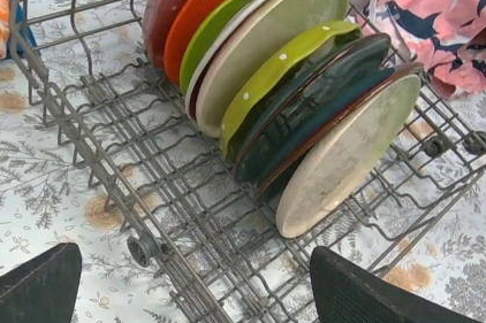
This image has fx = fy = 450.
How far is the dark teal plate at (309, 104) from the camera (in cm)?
41.4
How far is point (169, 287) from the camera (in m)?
0.458
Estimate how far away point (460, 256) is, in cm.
61.3
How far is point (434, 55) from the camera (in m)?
0.728
